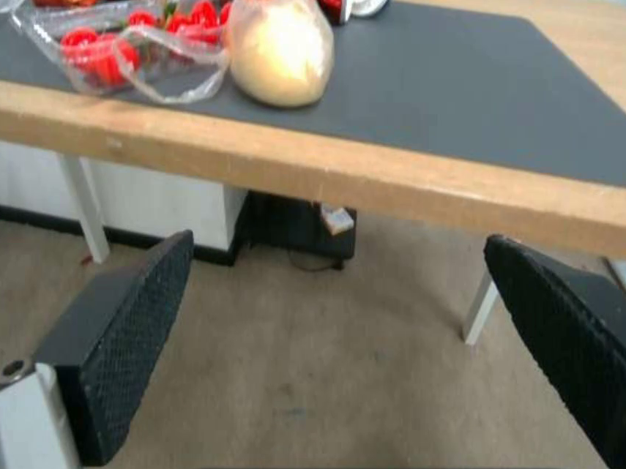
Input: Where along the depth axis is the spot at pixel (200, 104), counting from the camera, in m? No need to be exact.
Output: 0.27 meters
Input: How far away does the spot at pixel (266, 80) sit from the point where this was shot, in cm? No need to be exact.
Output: 26 centimeters
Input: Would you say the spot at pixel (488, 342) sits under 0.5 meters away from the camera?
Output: no
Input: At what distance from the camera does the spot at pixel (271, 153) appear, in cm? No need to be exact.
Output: 23 centimeters
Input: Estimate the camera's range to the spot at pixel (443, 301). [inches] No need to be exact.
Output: 47 inches
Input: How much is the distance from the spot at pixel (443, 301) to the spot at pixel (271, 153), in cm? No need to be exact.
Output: 108 centimeters
